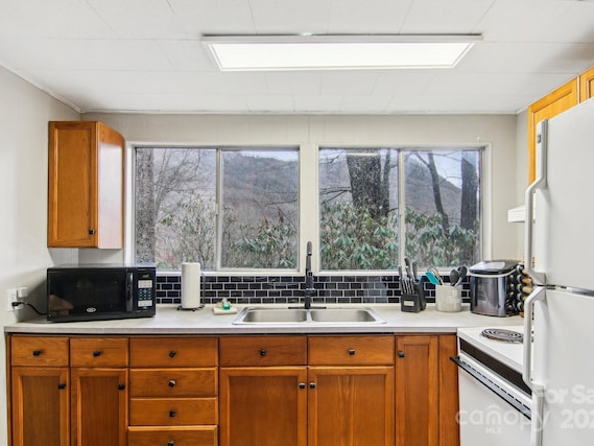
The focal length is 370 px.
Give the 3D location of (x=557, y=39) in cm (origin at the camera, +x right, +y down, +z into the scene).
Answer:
(119, -84, 166)

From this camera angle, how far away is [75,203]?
93.0 inches

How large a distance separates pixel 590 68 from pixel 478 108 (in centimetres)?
81

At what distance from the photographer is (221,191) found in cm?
281

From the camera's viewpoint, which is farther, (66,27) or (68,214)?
(68,214)

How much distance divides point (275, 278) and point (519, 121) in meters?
2.11

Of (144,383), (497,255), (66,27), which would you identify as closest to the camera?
(66,27)

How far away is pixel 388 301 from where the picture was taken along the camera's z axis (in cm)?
267

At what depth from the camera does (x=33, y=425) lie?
2054 millimetres

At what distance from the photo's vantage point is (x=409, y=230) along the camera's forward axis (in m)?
2.78

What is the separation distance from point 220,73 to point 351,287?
1.66 metres

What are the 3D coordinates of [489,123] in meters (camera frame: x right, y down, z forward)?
(1.42, -0.73, 2.69)

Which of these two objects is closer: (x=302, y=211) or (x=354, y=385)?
(x=354, y=385)

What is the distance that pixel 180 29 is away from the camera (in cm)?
164

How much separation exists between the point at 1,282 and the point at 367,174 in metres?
2.35

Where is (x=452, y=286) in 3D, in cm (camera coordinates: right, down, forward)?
(106, 43, 249)

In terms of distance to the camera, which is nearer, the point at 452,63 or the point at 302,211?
the point at 452,63

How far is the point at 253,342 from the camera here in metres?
2.04

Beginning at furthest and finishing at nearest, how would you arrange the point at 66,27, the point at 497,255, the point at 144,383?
the point at 497,255 > the point at 144,383 > the point at 66,27

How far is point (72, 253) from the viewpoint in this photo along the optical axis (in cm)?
264

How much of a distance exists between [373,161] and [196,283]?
1565 mm

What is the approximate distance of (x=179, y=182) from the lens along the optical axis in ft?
9.29

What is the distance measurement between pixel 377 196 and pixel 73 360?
220 cm
